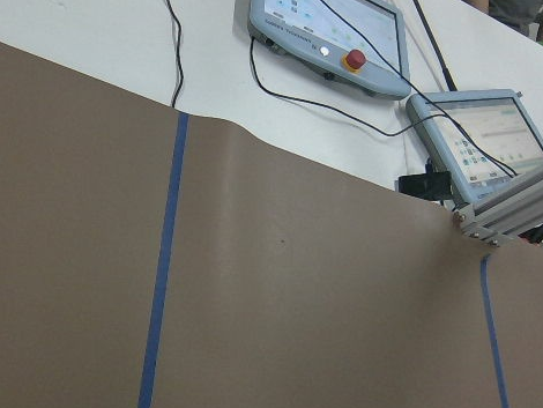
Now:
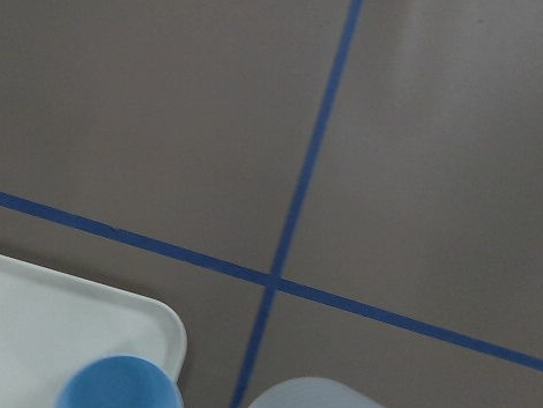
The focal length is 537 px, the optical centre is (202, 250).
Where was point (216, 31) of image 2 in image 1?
[33, 279]
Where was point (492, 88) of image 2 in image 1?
[310, 302]
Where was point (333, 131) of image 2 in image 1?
[167, 366]
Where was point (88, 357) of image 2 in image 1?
out of view
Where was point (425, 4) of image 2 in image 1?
[236, 233]
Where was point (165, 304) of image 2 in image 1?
out of view
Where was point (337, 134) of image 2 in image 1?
[172, 369]
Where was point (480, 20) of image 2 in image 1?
[286, 243]
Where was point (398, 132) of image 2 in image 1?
[231, 357]
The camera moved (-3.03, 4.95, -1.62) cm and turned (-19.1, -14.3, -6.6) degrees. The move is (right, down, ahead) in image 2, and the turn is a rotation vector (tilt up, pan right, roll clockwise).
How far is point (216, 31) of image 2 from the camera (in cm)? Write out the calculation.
Match in image 1: (33, 279)
Lens distortion: small
Corrected for the turn = (33, 279) rotated by (19.1, 14.3, 6.6) degrees = (177, 86)
Shift in y = 86 - 31 = 55 px
Pixels from centre = 86 - 250 = -164 px
Depth = (focal length * move down - pixels from centre * move ahead) / shift = (537 * 4.95 - (-164) * (-1.62)) / 55 = (2658.15 - 265.68) / 55 = 2392.47 / 55 = 43.5 cm
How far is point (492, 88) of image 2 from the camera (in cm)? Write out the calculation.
Match in image 1: (310, 302)
Lens distortion: small
Corrected for the turn = (310, 302) rotated by (19.1, 14.3, 6.6) degrees = (468, 139)
Shift in y = 139 - 88 = 51 px
Pixels from centre = 139 - 250 = -111 px
Depth = (focal length * move down - pixels from centre * move ahead) / shift = (537 * 4.95 - (-111) * (-1.62)) / 51 = (2658.15 - 179.82) / 51 = 2478.33 / 51 = 48.6 cm
